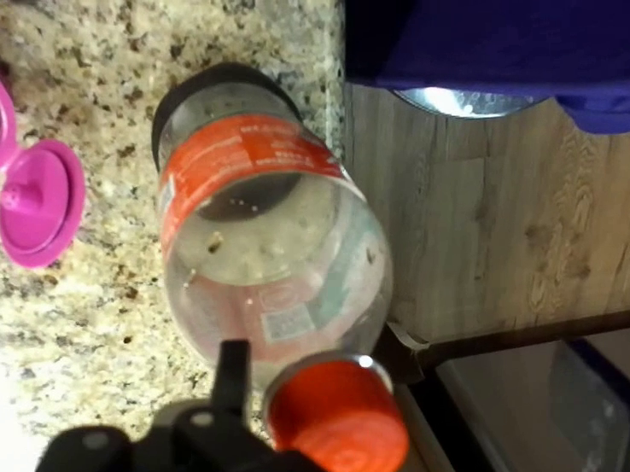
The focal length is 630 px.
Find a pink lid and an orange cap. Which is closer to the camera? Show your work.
Pink lid: pixel (42, 199), depth ~ 24.9 cm
Orange cap: pixel (334, 415), depth ~ 14.5 cm
Compare the depths: 14.5 < 24.9
Closer to the camera: orange cap
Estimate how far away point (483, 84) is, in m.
0.27
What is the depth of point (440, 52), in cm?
32.7
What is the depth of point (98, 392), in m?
0.40
